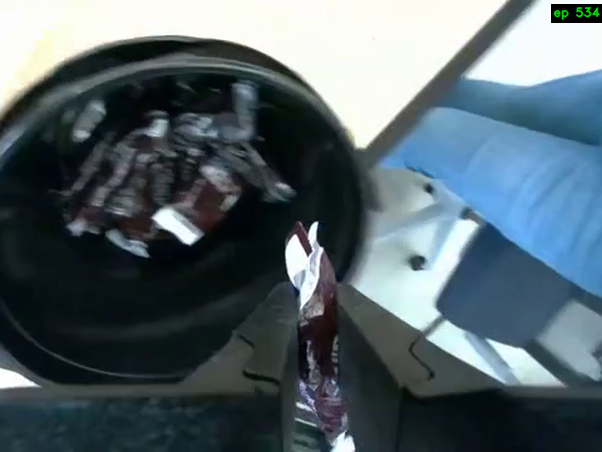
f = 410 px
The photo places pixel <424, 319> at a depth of 197cm.
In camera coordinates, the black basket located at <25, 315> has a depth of 14cm.
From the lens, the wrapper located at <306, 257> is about 11cm away.
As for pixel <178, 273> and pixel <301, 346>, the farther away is pixel <178, 273>.
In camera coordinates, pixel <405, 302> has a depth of 184cm.
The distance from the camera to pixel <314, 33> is 23cm.
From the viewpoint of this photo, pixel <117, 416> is 3cm away.
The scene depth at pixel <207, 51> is 12cm.
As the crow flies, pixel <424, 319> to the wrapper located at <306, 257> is 200cm.
